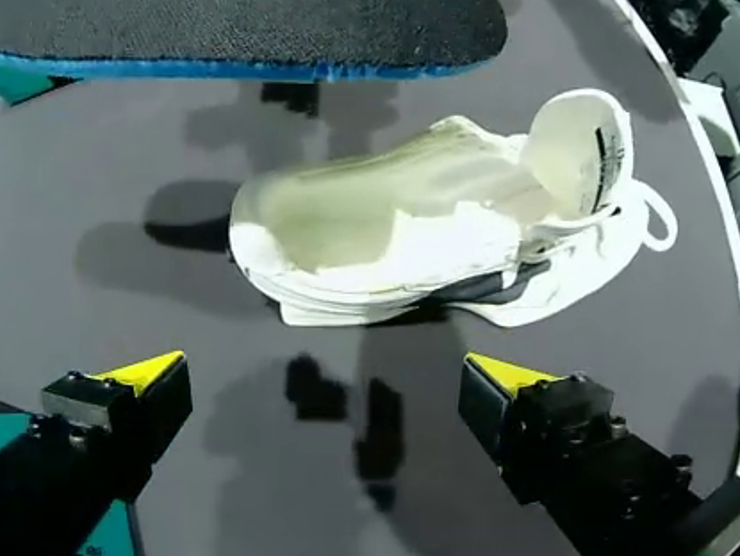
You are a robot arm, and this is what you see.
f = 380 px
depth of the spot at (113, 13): 5.1 cm
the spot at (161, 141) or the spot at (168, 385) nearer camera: the spot at (168, 385)
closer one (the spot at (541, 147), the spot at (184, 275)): the spot at (541, 147)
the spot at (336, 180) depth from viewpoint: 19.0 cm
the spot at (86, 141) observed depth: 29.4 cm
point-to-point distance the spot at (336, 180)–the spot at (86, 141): 30.9 cm
